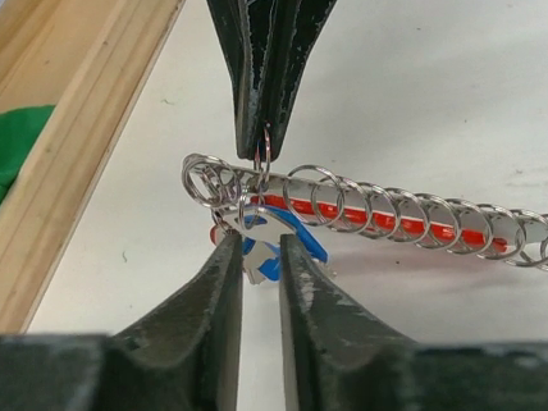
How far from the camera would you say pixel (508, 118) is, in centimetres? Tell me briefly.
25.8 cm.
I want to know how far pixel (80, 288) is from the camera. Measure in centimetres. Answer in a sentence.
Its depth is about 33.3 cm.
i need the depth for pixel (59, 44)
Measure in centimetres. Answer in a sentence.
Its depth is about 53.3 cm.
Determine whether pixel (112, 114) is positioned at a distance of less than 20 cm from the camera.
No
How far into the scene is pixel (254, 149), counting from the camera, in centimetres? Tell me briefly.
Depth: 16.5 cm.
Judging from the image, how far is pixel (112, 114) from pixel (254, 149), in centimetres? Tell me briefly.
Close to 26.6 cm.
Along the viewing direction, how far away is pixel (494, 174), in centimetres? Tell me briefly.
Roughly 24.6 cm from the viewpoint.
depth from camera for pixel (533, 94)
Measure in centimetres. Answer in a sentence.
The camera is 25.9 cm from pixel (533, 94).
